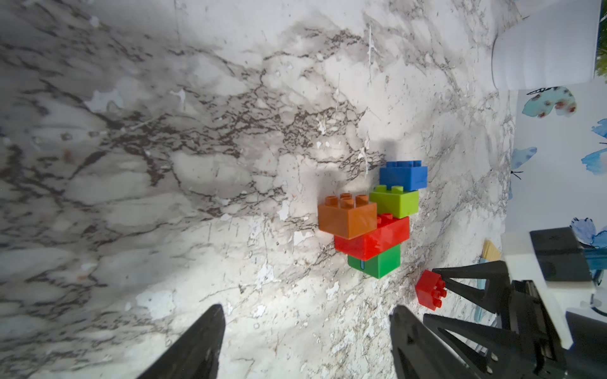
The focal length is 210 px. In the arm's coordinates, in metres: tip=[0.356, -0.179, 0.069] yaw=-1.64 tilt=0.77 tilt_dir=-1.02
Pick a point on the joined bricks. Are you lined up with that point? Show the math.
Joined bricks: at (371, 236)
Spot straight below the gripper: (252, 271)
Error right in the picture ≈ 0.076 m
Error up in the picture ≈ 0.017 m
Picture right, in the arm's axes = (cos(yaw), sin(yaw)) = (cos(-1.64), sin(-1.64)) = (-0.069, -0.998)
Picture up, in the arm's axes = (-sin(yaw), cos(yaw)) = (0.998, -0.069)
Move = error right × picture right + error up × picture up = 0.076 × (-0.069, -0.998) + 0.017 × (0.998, -0.069) = (0.012, -0.077) m
New position = tip + move = (0.356, -0.179) + (0.012, -0.077) = (0.368, -0.256) m
Distance to move = √(0.012² + (-0.077)²) = 0.078 m
Lined up (within 0.02 m)? 0.078 ≥ 0.02, so no
